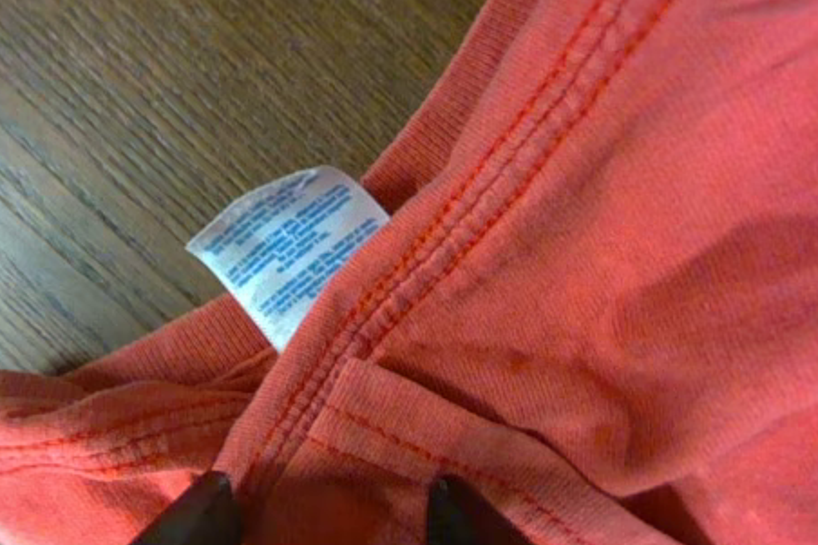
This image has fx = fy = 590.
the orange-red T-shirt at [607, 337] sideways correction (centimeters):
4.3 right
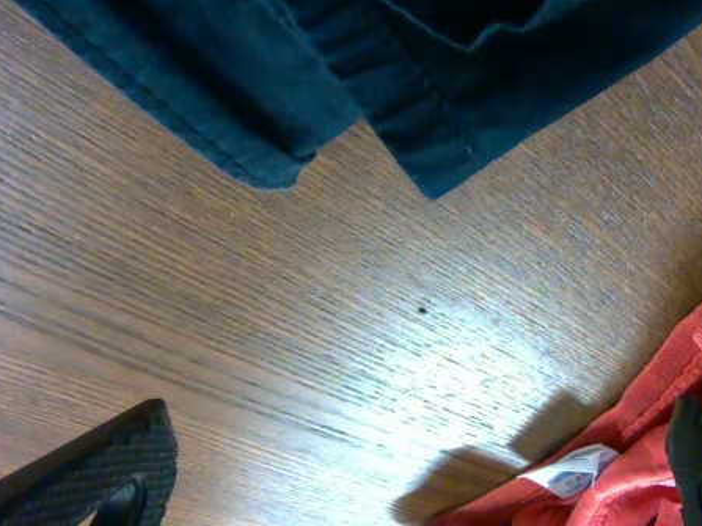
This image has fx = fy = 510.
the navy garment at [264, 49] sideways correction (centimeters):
2.7 left
